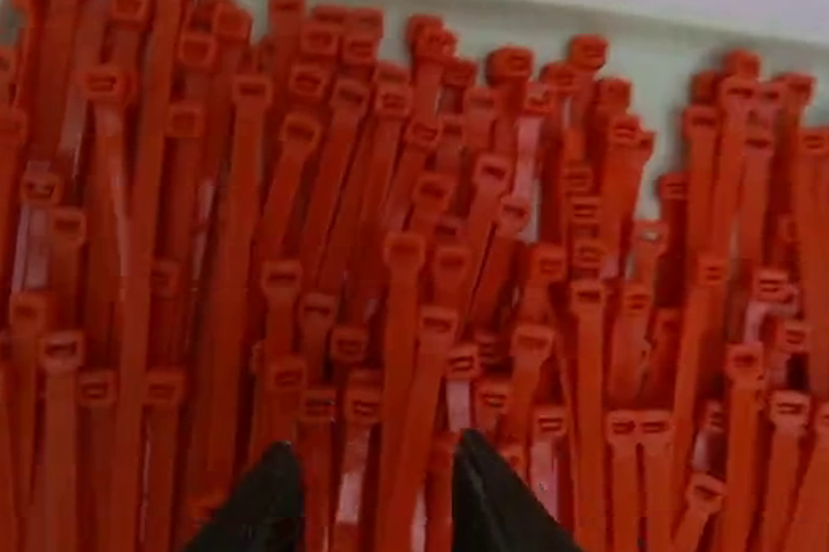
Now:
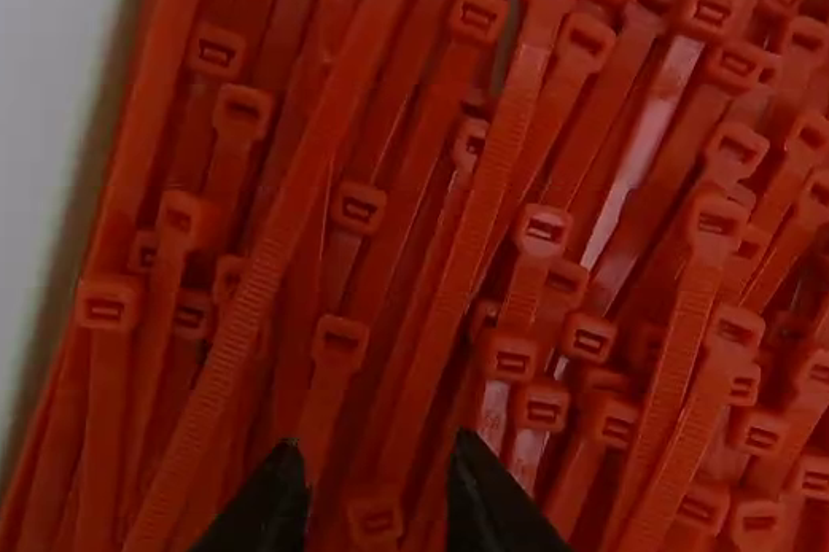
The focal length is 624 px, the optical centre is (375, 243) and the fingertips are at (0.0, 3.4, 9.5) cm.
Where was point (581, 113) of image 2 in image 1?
[314, 185]
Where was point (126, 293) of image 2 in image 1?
out of view
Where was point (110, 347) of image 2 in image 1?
out of view
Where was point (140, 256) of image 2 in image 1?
[4, 346]
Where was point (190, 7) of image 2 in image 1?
[9, 165]
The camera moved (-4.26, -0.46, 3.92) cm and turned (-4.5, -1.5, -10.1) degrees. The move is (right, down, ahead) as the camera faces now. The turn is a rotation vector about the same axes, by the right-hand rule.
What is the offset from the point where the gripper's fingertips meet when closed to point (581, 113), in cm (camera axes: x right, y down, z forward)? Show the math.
Same point in image 1: (314, 185)
Lens distortion: small
Without the rotation = (314, 185) rotated by (4.5, 1.5, 10.1) degrees = (345, 127)
Disparity in x = 345 - 581 = -236 px
Pixels from centre = 345 - 375 = -30 px
Depth = (focal length * move right - pixels from centre * move ahead) / disparity = (624 * (-4.26) - (-30) * 3.92) / (-236) = (-2658.24 - (-117.6)) / (-236) = -2540.64 / (-236) = 10.8 cm
Right of the camera = (x - centre x) * depth / focal length = (581 - 375) * 10.8 / 624 = 3.6 cm
Down from the camera = (y - centre y) * depth / focal length = (113 - 243) * 10.8 / 624 = -2.2 cm
Offset = (right, down, depth) - fingertips = (3.6, -2.2, 10.8) - (0.0, 3.4, 9.5) = (3.6, -5.6, 1.3) cm
Would the fingertips close on that exact spot? no
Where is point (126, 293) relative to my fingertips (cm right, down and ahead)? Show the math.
Same point in image 1: out of view, so can't triangulate
Estimated depth ≈ 9.7 cm
Right of the camera = (x - centre x) * depth / focal length = (126 - 375) * 9.7 / 624 = -3.9 cm
Down from the camera = (y - centre y) * depth / focal length = (293 - 243) * 9.7 / 624 = 0.8 cm
Offset = (right, down, depth) - fingertips = (-3.9, 0.8, 9.7) - (0.0, 3.4, 9.5) = (-3.9, -2.6, 0.2) cm
Would the fingertips close on that exact spot? no
